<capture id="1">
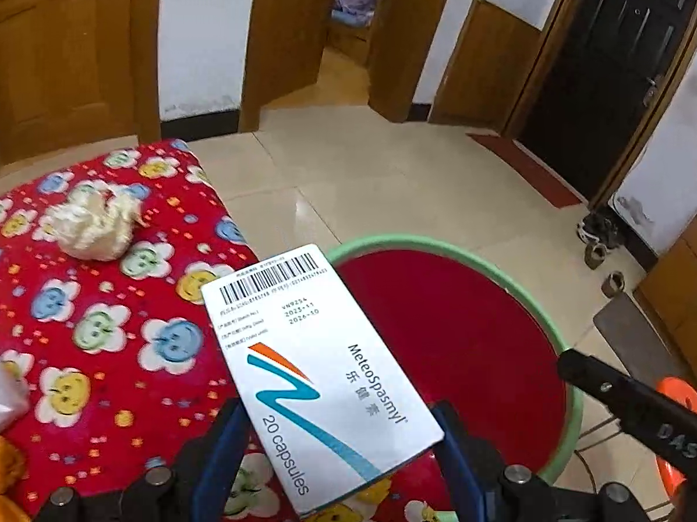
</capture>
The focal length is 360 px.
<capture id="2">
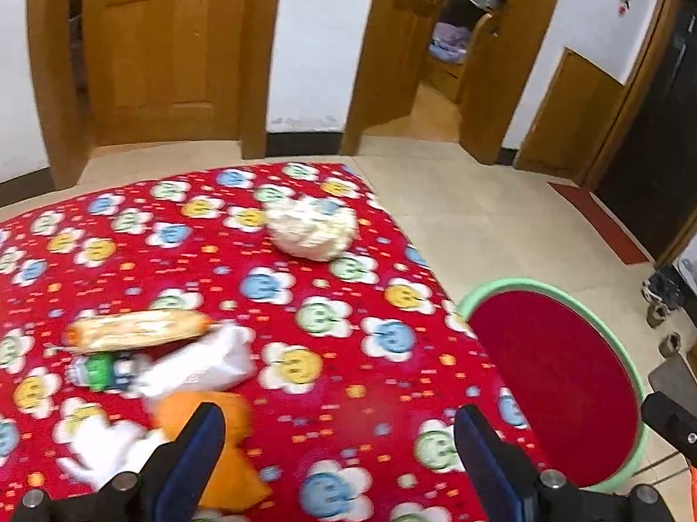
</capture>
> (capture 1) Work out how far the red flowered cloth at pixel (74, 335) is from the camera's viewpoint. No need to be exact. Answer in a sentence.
I'd say 172 mm.
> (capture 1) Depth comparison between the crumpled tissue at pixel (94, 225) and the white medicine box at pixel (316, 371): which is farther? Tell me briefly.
The crumpled tissue, I'd say.
